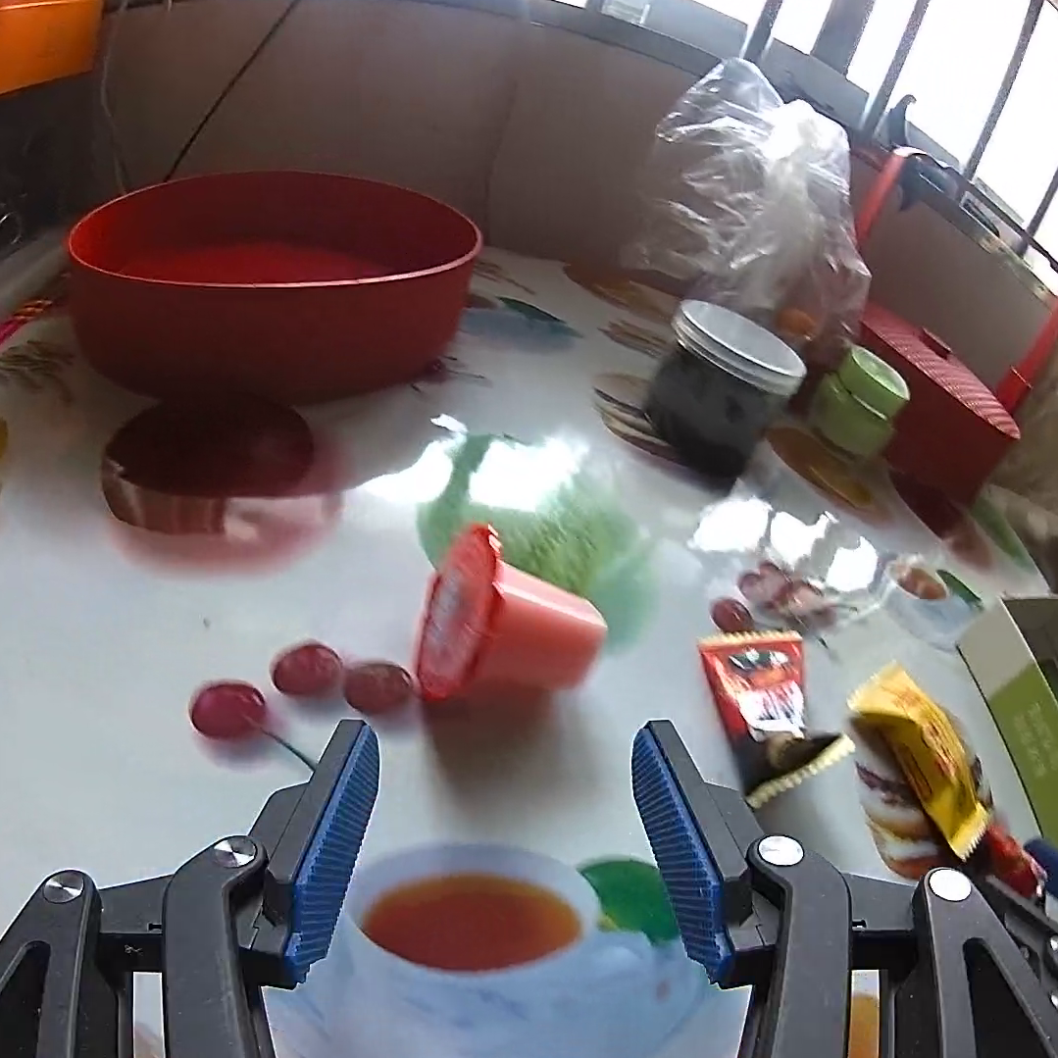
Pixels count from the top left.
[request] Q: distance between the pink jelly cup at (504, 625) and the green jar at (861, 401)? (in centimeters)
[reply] 31.0 centimeters
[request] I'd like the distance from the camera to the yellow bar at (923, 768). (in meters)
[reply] 0.175 meters
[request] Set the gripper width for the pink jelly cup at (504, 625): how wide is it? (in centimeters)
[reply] 4.4 centimeters
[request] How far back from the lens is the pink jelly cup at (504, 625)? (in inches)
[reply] 5.6 inches
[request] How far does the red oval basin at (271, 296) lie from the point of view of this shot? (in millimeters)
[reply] 189 millimeters
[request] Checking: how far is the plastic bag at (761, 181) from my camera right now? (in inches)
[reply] 10.9 inches
